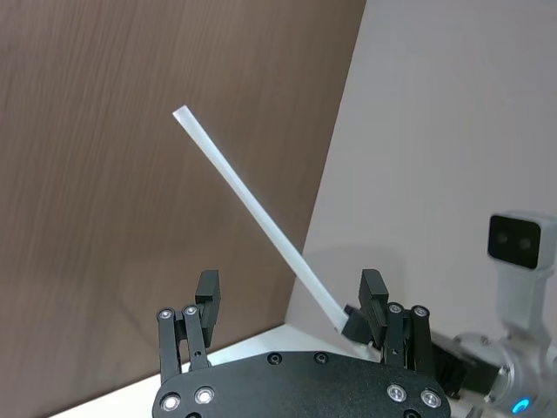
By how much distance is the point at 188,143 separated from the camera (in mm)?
476

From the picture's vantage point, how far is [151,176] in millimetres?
437

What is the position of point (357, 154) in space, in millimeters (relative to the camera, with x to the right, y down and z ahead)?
(189, -133, 813)

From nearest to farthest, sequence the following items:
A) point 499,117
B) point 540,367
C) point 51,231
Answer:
point 540,367 → point 51,231 → point 499,117

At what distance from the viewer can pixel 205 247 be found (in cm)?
55.8

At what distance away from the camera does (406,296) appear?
0.736 m

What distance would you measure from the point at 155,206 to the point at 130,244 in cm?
5.8

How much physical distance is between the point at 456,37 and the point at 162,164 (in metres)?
0.653

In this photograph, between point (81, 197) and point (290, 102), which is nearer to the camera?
point (81, 197)

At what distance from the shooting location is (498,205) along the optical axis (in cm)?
64.2

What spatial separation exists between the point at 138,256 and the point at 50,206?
0.134 m

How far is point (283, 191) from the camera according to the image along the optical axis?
723 millimetres

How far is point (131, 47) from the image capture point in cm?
37.3

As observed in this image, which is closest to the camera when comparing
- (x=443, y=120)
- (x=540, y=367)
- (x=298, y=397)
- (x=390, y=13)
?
(x=298, y=397)

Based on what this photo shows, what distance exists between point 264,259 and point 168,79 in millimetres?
414

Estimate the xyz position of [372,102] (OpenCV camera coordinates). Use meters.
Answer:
(0.223, -0.254, 0.800)

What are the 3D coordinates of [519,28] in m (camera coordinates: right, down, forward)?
(0.455, -0.344, 0.639)

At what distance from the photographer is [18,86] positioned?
0.296 m

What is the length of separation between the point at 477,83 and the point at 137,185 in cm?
66.2

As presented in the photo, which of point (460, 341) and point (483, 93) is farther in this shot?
point (483, 93)

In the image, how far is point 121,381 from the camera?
47.6cm

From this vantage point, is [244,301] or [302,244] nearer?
[244,301]

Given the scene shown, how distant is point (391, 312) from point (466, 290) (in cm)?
61.7
